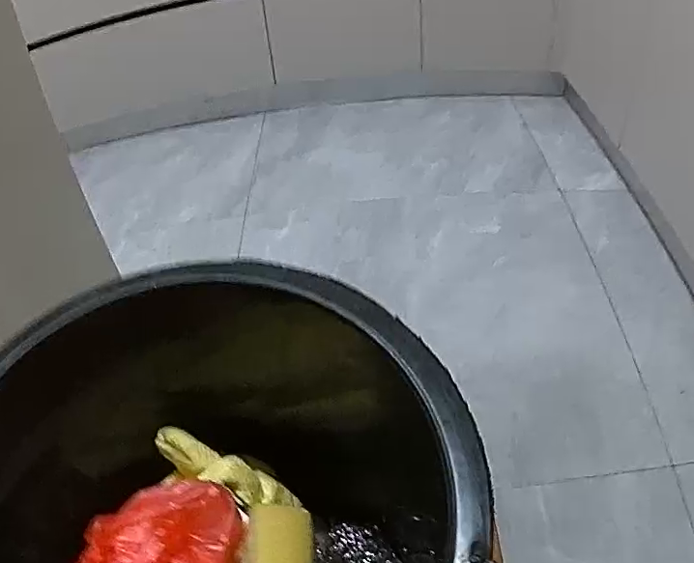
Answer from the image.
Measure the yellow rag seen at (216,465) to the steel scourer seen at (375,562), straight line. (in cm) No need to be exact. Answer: 11
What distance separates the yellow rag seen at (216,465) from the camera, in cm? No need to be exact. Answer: 30
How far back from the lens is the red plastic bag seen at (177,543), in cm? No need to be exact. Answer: 19
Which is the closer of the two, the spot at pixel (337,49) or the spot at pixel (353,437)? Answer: spot at pixel (353,437)
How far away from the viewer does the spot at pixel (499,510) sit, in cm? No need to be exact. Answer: 84
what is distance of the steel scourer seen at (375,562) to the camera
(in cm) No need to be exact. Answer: 31
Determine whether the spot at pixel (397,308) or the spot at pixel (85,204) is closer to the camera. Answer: spot at pixel (85,204)
